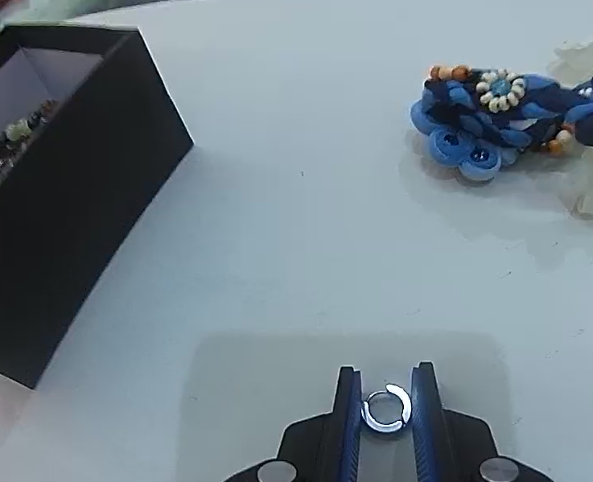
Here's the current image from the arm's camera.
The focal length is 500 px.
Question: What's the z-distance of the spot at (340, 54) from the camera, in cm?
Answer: 20.8 centimetres

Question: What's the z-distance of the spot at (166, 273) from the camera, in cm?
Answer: 16.7 centimetres

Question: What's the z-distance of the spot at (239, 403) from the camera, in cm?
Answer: 13.7 centimetres

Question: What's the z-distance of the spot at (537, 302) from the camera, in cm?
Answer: 12.9 centimetres

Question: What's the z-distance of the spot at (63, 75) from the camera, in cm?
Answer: 19.8 centimetres

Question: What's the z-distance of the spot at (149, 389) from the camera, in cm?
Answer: 14.6 centimetres

